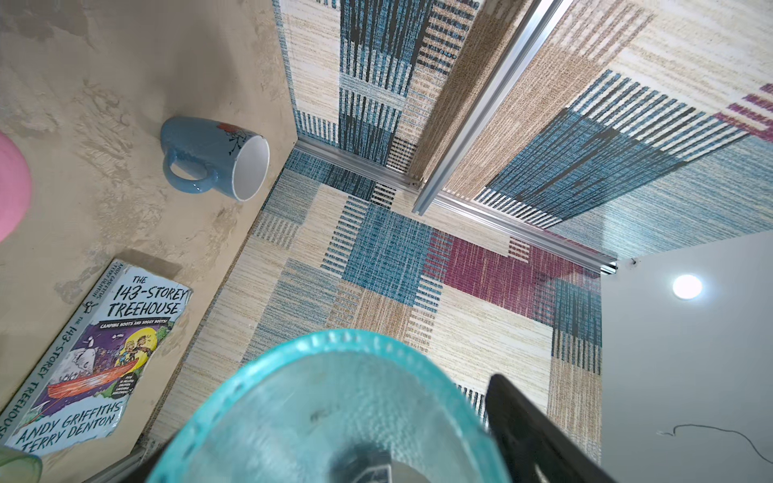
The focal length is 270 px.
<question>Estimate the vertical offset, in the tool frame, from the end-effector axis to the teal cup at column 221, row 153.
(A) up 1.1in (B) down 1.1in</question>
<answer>(A)</answer>
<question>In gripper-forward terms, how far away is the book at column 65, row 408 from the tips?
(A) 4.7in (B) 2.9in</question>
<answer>(A)</answer>
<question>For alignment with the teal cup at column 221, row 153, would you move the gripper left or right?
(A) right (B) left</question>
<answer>(B)</answer>
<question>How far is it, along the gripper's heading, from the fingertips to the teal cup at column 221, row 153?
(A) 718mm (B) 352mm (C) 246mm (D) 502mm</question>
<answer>(C)</answer>
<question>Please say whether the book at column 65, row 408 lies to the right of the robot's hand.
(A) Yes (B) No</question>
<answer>(B)</answer>
